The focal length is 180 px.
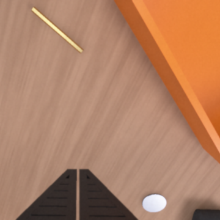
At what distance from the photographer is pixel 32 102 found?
15.1cm

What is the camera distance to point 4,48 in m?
0.13

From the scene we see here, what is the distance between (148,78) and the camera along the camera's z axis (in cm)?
15.7

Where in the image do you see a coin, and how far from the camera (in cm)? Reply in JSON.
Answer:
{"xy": [154, 202], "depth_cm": 20.3}

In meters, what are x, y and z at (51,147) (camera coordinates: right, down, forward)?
(-0.056, 0.036, 0.169)

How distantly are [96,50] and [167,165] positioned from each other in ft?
0.41

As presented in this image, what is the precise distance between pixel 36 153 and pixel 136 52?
12.7cm

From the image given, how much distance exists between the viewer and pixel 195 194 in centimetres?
20.7

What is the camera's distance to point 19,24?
0.423 ft

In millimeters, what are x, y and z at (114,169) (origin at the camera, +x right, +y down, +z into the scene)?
(3, 59, 185)

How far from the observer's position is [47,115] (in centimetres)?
15.7

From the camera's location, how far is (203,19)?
14.4 cm

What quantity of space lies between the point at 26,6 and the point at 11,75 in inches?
2.09

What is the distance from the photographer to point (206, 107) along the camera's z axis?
0.554 feet
